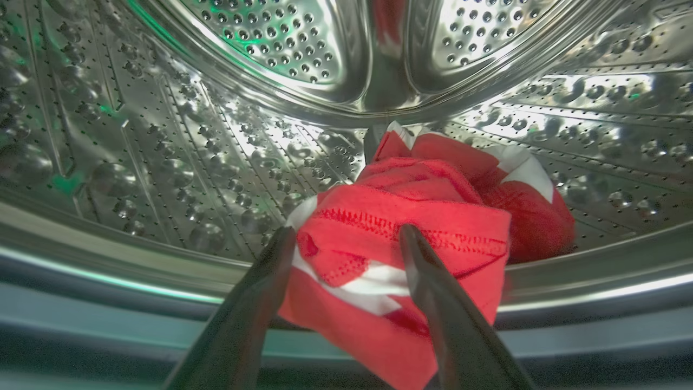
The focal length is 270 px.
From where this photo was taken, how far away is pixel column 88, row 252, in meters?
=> ~0.11 meters
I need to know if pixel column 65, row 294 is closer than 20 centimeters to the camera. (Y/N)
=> Y
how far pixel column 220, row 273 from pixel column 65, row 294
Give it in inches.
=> ~2 inches
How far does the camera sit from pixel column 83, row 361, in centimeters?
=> ~9 centimeters
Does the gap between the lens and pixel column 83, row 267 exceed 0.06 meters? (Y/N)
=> Y
